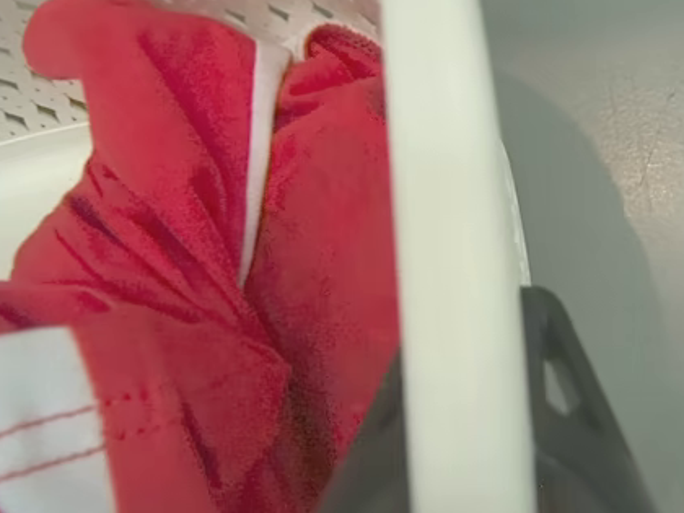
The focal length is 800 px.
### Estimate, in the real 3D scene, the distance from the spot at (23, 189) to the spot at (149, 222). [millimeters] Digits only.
119

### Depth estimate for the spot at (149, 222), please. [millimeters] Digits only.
189

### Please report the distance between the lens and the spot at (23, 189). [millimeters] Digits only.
291

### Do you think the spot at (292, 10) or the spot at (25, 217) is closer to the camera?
spot at (292, 10)

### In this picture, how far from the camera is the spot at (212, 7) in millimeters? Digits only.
217

